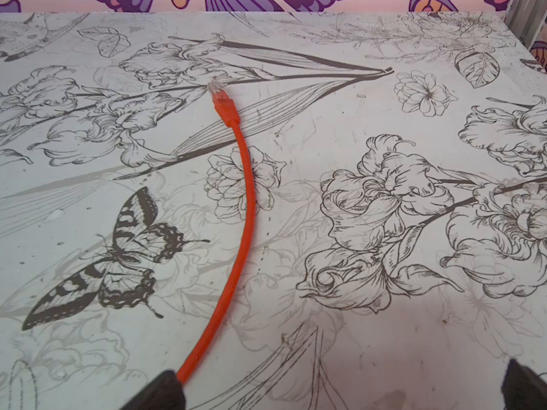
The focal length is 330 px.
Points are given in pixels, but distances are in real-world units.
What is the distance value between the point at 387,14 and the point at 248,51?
0.176 meters

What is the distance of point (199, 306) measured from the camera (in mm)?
191

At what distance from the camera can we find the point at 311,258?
198mm

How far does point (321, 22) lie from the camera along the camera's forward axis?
36.9 cm

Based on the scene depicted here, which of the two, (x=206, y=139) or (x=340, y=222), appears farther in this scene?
(x=206, y=139)

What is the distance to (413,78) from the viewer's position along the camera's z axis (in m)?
0.295

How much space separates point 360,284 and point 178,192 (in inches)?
5.27

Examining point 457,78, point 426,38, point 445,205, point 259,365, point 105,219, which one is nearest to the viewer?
point 259,365

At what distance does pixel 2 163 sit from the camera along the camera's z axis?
0.272 metres

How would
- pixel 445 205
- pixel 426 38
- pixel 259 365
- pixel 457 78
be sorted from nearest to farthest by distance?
pixel 259 365 < pixel 445 205 < pixel 457 78 < pixel 426 38

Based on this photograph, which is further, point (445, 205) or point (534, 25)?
point (534, 25)

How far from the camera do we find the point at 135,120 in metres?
0.290

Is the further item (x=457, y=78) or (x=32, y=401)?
(x=457, y=78)

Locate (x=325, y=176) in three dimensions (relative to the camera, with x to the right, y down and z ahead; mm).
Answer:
(38, -19, 235)

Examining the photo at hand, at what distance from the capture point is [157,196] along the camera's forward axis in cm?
24.0

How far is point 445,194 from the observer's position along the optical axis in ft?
0.700

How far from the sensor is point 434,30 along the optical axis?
0.346 meters

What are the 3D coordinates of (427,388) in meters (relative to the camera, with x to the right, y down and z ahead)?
(0.074, 0.083, 0.150)

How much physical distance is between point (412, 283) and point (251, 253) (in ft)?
0.313

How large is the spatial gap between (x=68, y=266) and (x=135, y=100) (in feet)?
0.473

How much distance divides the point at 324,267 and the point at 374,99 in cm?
16.2

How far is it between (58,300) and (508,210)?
272 mm

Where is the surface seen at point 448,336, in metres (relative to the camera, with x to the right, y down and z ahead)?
(0.092, 0.065, 0.161)
